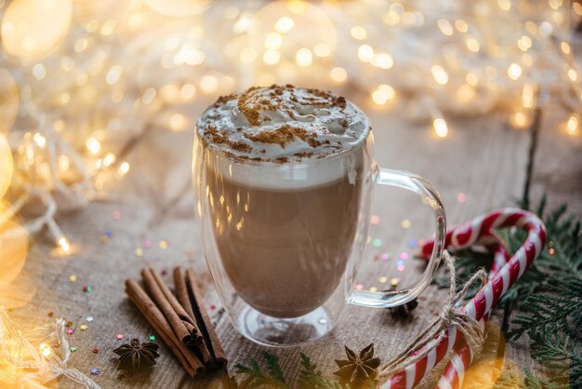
### Can you tell how far the creamy foam layer at (284,138) is from the camera in millimeters? Answer in a sentence.
The range from the camera to the creamy foam layer at (284,138) is 440 millimeters.

### Estimate, in the real 3D scene, the distance from the double-walled glass mug at (293,210) to the creamy foam layer at (284,138). Answer in millimeters. Answer in a sentence.
The distance of the double-walled glass mug at (293,210) from the creamy foam layer at (284,138) is about 35 millimeters.

### If I drew a straight line from the mug handle at (437,249) to the star anise pod at (137,355), how long would it be in millimeters? Answer in a sentence.
In the real scene, the mug handle at (437,249) and the star anise pod at (137,355) are separated by 152 millimeters, point to point.

### What distance is the cinnamon stick at (205,320) from the camera at in millimeters? Answer in a sentence.
Relative to the camera, the cinnamon stick at (205,320) sits at a depth of 500 millimeters.

### Range to the double-walled glass mug at (293,210) in millimeters? Answer in a sentence.
The range from the camera to the double-walled glass mug at (293,210) is 454 millimeters.

### How far away does the mug handle sit from the point where this was shot in millimeters? Answer in a sentence.
The z-distance from the camera to the mug handle is 475 millimeters.

### 930 millimeters: is the star anise pod at (137,355) farther than that from the camera? Return a boolean.
False

